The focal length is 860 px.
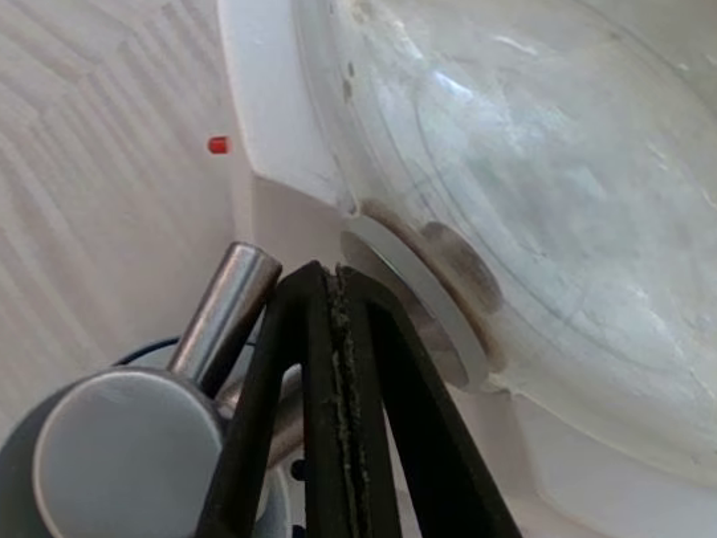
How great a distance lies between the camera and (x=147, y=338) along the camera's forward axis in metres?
0.37

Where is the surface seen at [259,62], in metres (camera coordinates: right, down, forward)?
(-0.017, -0.033, 0.139)

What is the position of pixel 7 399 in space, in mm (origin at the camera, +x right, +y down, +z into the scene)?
(-153, 56, 352)

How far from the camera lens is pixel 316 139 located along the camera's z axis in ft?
0.45

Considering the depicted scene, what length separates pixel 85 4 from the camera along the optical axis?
394 millimetres

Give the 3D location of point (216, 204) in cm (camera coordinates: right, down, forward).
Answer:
(-6.5, -2.9, 38.2)

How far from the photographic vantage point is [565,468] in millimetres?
130

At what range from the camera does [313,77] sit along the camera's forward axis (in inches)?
5.52

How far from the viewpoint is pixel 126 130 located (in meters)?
0.38

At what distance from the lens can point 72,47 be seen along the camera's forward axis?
15.32 inches

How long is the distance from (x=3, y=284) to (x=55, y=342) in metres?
0.04

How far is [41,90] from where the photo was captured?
0.38m

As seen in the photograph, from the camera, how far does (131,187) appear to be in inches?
14.89
